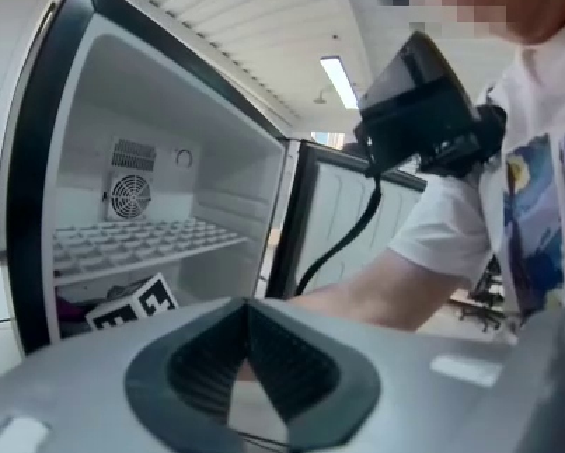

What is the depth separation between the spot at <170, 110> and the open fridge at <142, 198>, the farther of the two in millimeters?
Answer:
about 112 millimetres
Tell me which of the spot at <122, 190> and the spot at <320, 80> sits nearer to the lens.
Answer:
the spot at <122, 190>
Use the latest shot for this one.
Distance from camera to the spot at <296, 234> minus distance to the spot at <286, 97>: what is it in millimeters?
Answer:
about -2941 millimetres
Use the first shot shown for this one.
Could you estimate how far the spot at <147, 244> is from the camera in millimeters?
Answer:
about 238 millimetres
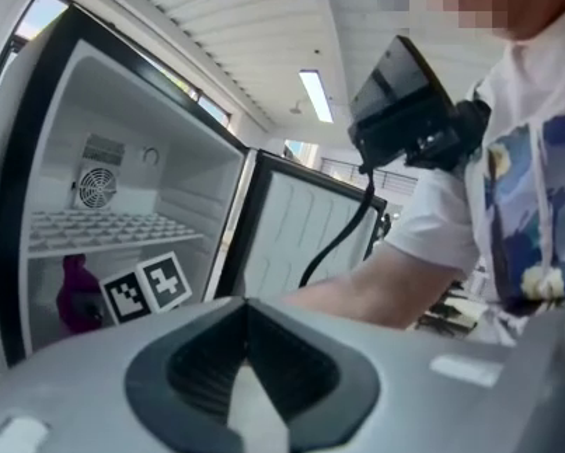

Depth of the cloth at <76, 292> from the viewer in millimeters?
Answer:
about 217 millimetres
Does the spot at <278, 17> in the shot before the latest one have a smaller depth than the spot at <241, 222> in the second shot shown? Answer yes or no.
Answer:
no
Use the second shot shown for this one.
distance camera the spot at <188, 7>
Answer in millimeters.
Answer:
about 1294 millimetres
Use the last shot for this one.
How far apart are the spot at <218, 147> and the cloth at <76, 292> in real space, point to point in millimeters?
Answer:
about 336 millimetres
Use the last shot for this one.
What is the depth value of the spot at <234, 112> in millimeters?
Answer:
about 3391 millimetres
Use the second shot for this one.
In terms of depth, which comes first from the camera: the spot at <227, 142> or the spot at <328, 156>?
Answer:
the spot at <227, 142>
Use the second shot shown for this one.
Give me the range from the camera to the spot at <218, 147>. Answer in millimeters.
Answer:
about 350 millimetres
